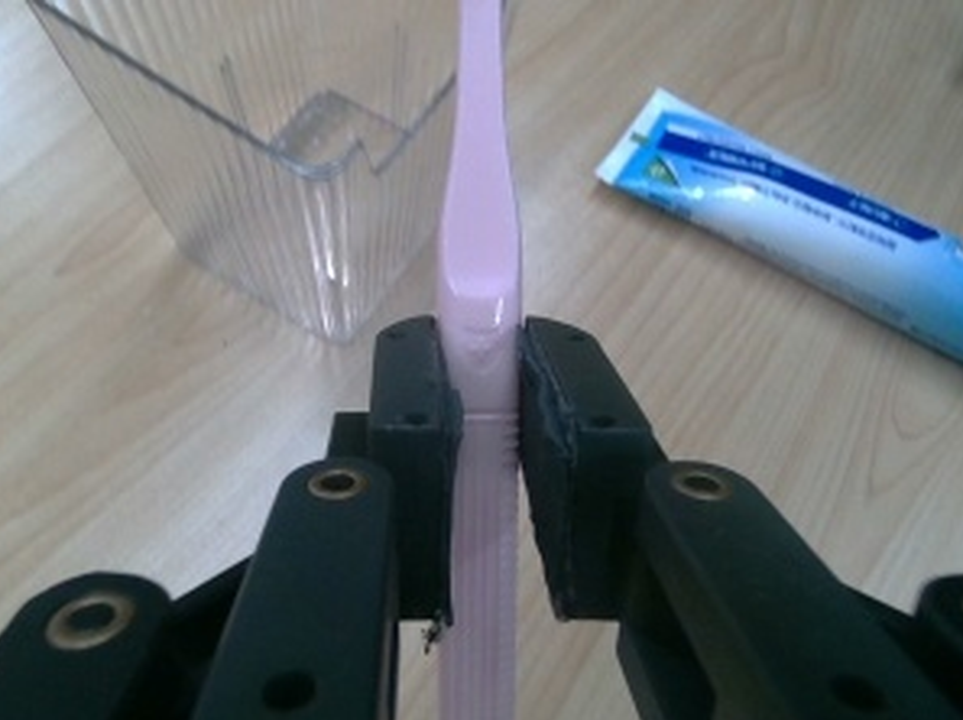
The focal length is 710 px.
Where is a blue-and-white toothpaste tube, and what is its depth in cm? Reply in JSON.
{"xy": [867, 244], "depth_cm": 26.0}
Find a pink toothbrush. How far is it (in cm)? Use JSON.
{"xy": [478, 209], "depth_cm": 10.5}
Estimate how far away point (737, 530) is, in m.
0.069
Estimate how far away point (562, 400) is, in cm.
8.7
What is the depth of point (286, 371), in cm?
25.7
